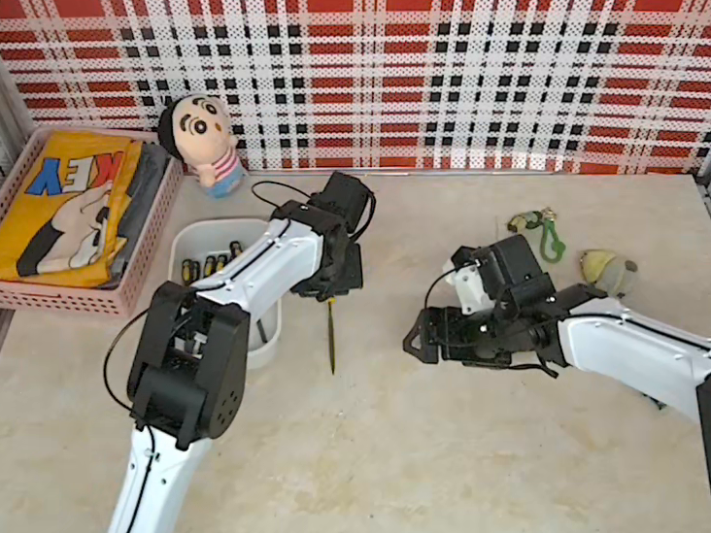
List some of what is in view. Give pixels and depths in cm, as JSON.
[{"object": "black yellow file tool", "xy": [329, 318], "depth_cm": 104.7}, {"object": "white plastic storage box", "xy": [193, 238], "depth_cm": 107.9}, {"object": "pink perforated basket", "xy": [58, 218], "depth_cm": 108.6}, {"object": "green camouflage keychain toy", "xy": [518, 222], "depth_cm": 115.5}, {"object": "yellow printed cloth bag", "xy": [69, 212], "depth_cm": 109.1}, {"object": "cartoon boy doll", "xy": [193, 128], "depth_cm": 110.3}]
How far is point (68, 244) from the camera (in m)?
1.053
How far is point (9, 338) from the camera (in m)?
1.040
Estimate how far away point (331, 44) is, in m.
1.091
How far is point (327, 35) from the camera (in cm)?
108.3
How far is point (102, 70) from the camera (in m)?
1.127
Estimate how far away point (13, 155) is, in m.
1.179
